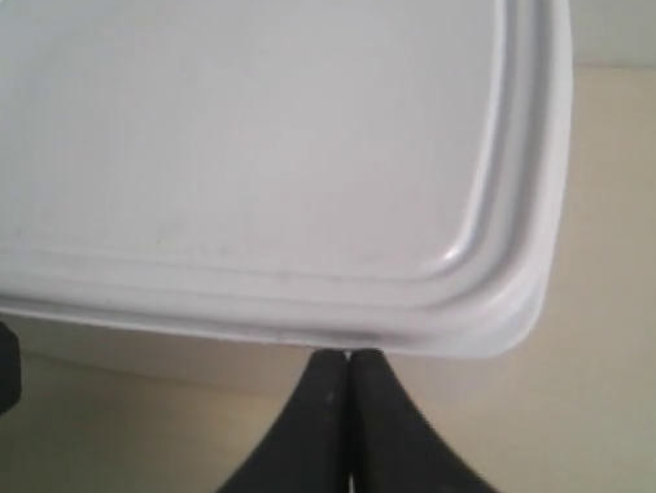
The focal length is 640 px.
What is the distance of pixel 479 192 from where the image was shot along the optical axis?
14.1 centimetres

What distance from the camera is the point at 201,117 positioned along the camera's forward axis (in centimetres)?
17.3

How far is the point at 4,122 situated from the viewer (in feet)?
0.621

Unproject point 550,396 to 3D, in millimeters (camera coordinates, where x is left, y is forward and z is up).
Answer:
(-63, 182, -42)

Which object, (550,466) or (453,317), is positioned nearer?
(453,317)

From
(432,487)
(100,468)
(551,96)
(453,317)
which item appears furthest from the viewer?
(100,468)

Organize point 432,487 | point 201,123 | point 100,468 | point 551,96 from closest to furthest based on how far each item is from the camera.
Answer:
point 432,487
point 551,96
point 201,123
point 100,468

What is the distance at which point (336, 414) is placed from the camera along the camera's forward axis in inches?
3.67

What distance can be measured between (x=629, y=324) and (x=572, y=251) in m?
0.028

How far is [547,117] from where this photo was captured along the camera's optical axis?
14.7 centimetres

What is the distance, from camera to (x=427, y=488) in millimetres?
74

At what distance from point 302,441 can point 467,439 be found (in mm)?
108

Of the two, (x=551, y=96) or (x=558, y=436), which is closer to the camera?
(x=551, y=96)

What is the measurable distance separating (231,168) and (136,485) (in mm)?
100

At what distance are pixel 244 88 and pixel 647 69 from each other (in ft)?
0.507

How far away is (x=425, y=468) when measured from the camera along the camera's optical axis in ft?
0.257

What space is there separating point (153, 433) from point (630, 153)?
0.593ft

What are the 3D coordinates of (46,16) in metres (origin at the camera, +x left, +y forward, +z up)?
(0.096, 0.218, 0.078)

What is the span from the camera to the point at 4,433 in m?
0.209

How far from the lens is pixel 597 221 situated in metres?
0.207

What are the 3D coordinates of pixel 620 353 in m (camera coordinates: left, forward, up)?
(-0.084, 0.184, -0.030)

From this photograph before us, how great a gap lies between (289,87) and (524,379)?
10.6cm
